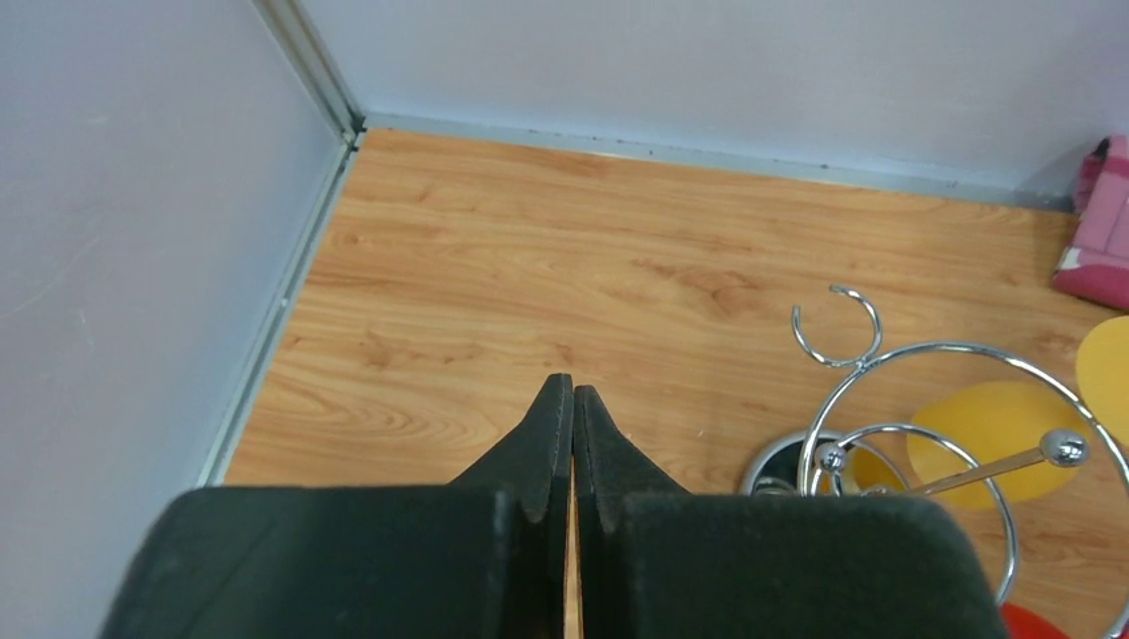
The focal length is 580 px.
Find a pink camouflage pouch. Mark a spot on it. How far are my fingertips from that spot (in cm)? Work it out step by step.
Where the fingertips would meet: pixel (572, 397), depth ≈ 14.9 cm
Pink camouflage pouch: pixel (1092, 276), depth ≈ 52.0 cm
Ahead = object depth - fingertip depth = 52.0 - 14.9 = 37.1 cm
Right of the fingertips ≈ 47.5 cm
Down from the fingertips ≈ -6.4 cm
Distance = √(ahead² + right² + down²) = √(37.1² + 47.5² + (-6.4)²) = 60.6 cm
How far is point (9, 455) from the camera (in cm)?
39.4
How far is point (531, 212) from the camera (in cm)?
62.0
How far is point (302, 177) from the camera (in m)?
0.658
